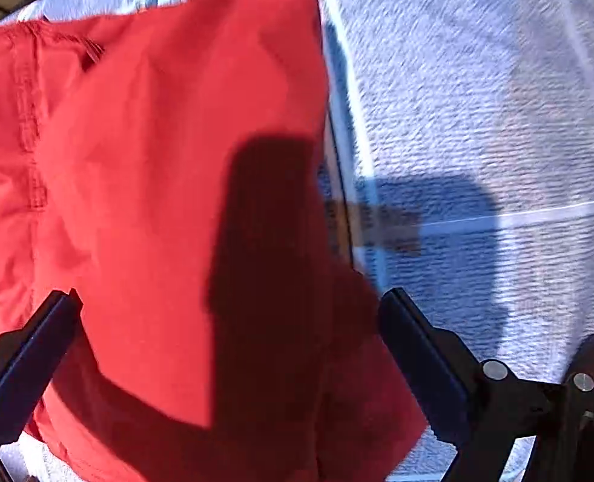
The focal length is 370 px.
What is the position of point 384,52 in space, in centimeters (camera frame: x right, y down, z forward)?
(5.8, -11.0, 20.0)

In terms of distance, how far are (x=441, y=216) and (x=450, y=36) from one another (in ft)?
0.356

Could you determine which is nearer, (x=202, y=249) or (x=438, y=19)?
(x=202, y=249)

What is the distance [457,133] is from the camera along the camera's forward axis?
0.195 meters

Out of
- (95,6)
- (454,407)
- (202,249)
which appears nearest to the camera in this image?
(454,407)

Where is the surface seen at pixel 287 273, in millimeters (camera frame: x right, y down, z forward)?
(-3, 12, 135)

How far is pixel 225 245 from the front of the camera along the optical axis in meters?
0.128

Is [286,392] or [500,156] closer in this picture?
[286,392]

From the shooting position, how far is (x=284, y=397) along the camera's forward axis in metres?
0.130

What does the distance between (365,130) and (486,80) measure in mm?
84

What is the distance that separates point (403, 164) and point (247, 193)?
11.0 cm

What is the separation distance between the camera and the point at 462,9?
18.3 centimetres

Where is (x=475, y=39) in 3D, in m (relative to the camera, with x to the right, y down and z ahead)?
(0.116, -0.115, 0.185)

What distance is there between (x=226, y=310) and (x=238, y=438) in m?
0.050

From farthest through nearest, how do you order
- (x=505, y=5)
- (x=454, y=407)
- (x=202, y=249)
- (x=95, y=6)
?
(x=95, y=6) → (x=505, y=5) → (x=202, y=249) → (x=454, y=407)

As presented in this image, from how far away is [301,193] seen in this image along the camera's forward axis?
0.140m

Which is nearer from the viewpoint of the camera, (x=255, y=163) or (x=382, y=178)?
(x=255, y=163)

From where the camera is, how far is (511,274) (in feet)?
0.643

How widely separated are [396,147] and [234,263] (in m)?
0.125

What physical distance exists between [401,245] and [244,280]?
0.363 feet

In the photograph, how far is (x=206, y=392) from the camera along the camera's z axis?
0.403ft

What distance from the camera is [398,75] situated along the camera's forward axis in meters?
0.200

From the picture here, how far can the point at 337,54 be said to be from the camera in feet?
0.674
